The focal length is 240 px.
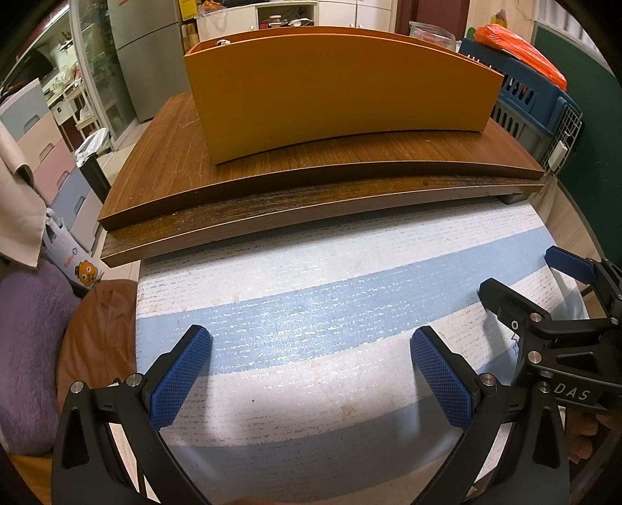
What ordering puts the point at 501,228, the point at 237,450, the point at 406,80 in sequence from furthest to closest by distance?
the point at 501,228 > the point at 406,80 > the point at 237,450

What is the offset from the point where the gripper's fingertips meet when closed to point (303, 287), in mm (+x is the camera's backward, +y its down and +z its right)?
(5, -20, -3)

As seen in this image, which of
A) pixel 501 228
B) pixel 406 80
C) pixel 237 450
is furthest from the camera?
pixel 501 228

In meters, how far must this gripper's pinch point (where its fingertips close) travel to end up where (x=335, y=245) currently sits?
0.047

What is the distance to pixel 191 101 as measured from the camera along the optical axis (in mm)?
191

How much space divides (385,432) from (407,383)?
26mm

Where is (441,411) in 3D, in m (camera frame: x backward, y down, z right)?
(-0.088, 0.077, 0.067)

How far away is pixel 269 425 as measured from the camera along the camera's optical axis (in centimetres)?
8.9

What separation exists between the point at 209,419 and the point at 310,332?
68mm

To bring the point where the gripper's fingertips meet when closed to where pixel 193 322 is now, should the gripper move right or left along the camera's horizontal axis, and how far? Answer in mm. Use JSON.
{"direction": "left", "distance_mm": 62}

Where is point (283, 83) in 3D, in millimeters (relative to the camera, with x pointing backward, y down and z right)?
(-92, -85, -13)

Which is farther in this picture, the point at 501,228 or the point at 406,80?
the point at 501,228

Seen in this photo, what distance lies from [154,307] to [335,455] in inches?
4.92

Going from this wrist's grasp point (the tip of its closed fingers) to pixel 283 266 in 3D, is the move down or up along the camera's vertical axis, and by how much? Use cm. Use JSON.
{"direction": "up", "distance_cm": 3.1}

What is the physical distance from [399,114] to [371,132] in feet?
0.078

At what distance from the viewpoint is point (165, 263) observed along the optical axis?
0.133 meters

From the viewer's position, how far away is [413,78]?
10.4 centimetres

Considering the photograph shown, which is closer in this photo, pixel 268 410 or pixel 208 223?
pixel 268 410

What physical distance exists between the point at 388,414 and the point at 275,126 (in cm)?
15.7

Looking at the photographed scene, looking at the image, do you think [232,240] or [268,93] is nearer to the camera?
[268,93]

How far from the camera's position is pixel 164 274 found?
12.9cm

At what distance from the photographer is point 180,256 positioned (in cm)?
13.5

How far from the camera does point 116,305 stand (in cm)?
41.0

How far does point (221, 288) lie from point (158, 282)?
0.144ft

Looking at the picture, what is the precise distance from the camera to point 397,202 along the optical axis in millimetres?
134

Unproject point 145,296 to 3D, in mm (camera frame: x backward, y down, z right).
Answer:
(-120, 23, -101)

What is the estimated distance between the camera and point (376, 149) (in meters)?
0.129
